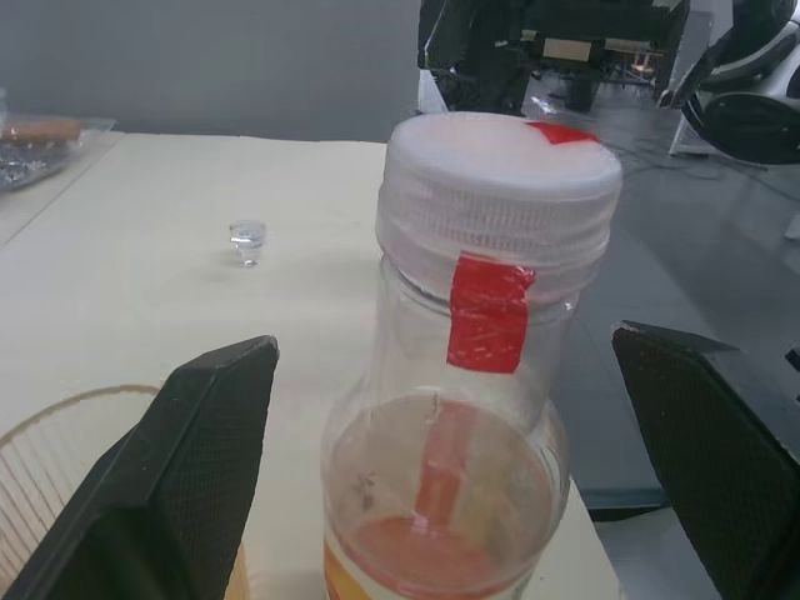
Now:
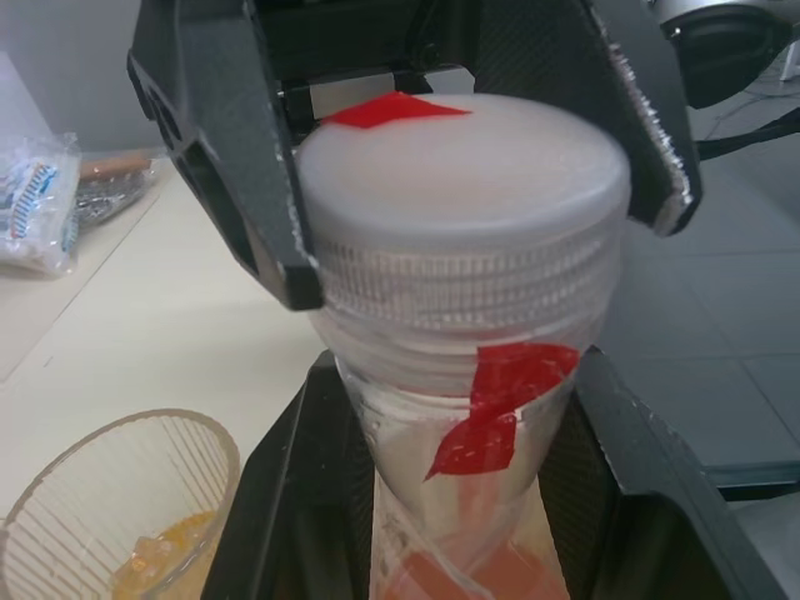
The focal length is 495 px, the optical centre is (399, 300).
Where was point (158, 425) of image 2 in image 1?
[130, 395]
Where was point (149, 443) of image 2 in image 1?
[118, 413]
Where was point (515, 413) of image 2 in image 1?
moved
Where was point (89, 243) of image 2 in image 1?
[2, 209]
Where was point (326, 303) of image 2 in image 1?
moved
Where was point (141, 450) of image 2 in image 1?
[109, 420]
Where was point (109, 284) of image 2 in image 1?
[26, 256]
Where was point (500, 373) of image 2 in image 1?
moved
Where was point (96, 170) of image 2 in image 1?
[14, 132]
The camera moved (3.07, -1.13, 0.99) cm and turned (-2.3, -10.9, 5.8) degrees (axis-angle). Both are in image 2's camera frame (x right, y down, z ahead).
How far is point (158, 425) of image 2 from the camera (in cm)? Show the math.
In image 1: (130, 395)
Lens distortion: small
Corrected for the turn = (130, 395) rotated by (2.3, 10.9, -5.8) degrees = (252, 388)
Disparity in x = 252 - 158 = 94 px
Pixels from centre = 252 - 399 = -147 px
Depth = (focal length * move right - pixels from centre * move ahead) / disparity = (495 * 3.07 - (-147) * 0.99) / 94 = (1519.65 - (-145.53)) / 94 = 1665.18 / 94 = 17.7 cm
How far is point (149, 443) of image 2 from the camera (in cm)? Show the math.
In image 1: (118, 413)
Lens distortion: small
Corrected for the turn = (118, 413) rotated by (2.3, 10.9, -5.8) degrees = (244, 405)
Disparity in x = 244 - 149 = 95 px
Pixels from centre = 244 - 399 = -155 px
Depth = (focal length * move right - pixels from centre * move ahead) / disparity = (495 * 3.07 - (-155) * 0.99) / 95 = (1519.65 - (-153.45)) / 95 = 1673.1 / 95 = 17.6 cm
